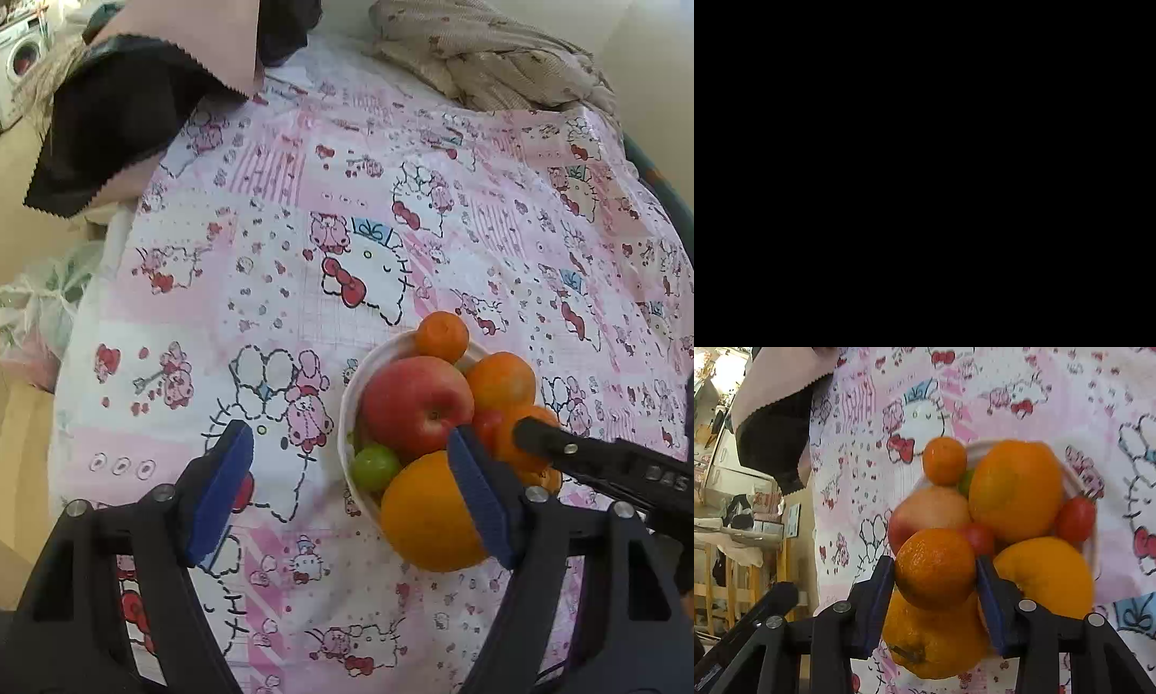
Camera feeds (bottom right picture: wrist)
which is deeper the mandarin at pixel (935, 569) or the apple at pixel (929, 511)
apple
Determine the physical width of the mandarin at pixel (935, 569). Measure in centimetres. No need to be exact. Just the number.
4
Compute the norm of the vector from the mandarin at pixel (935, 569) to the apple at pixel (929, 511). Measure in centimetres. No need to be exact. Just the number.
8
